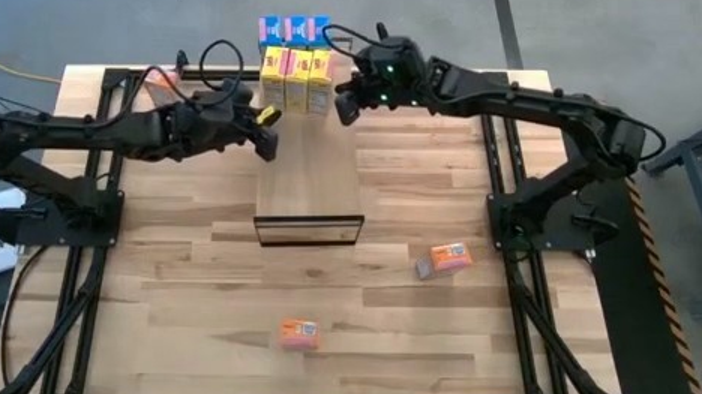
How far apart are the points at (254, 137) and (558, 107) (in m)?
0.47
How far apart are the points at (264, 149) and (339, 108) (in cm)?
15.5
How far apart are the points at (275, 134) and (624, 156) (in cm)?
51.1
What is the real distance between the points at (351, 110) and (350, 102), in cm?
1.4
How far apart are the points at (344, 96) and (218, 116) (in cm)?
23.6
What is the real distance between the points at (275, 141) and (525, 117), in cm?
38.9
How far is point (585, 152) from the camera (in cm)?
68.5
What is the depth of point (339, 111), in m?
0.85
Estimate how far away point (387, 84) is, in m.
0.83
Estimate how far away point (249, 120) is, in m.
0.83
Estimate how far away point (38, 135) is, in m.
0.68
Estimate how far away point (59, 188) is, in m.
0.85
